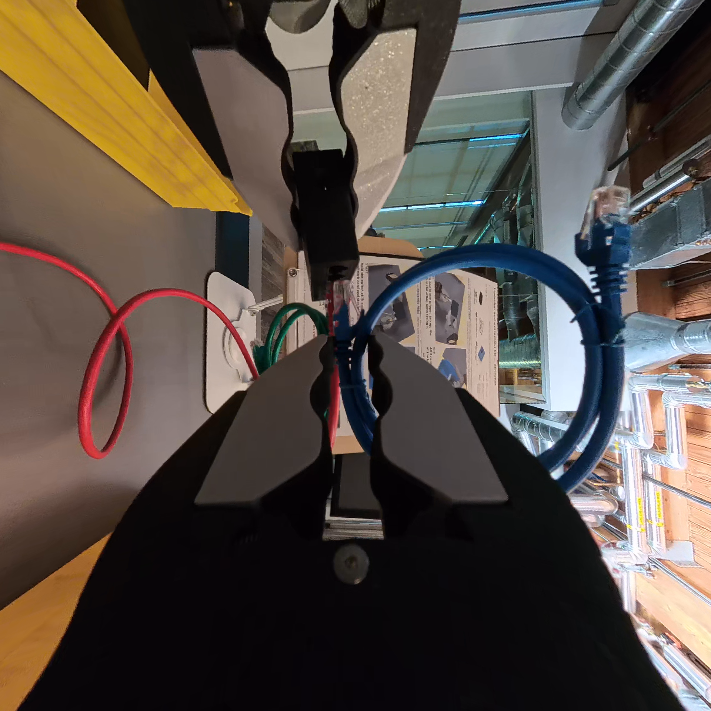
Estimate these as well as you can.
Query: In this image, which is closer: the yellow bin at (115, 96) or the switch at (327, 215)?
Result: It looks like the switch is nearer.
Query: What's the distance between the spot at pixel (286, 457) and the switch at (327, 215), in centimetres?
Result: I'd say 11.0 cm.
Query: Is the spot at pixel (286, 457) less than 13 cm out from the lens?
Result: Yes.
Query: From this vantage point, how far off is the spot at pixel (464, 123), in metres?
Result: I'd say 3.017 m.
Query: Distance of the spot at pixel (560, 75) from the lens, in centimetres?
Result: Around 258.6 cm.
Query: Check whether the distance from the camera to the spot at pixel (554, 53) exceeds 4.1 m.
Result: No.
